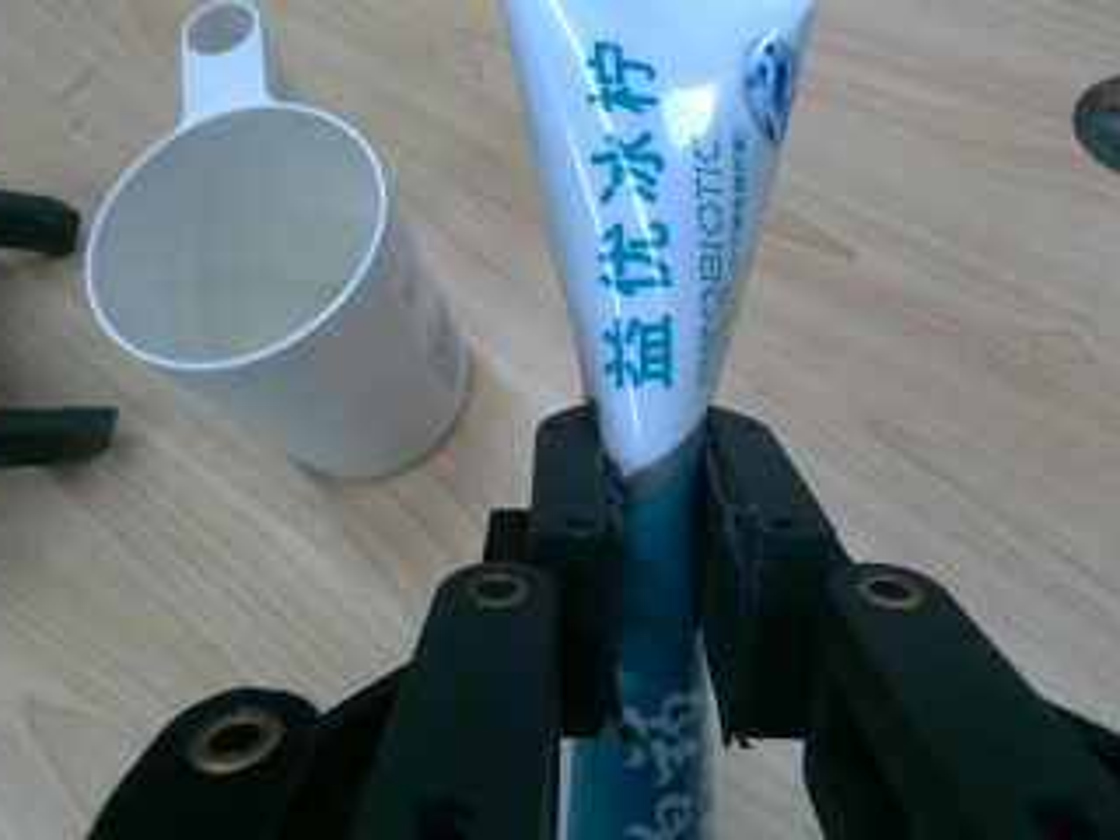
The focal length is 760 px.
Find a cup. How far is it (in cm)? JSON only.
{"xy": [257, 281], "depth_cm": 23.4}
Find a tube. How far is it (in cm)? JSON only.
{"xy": [656, 78], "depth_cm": 7.9}
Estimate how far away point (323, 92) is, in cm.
32.6
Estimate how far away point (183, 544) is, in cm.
25.5
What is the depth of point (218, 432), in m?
0.272
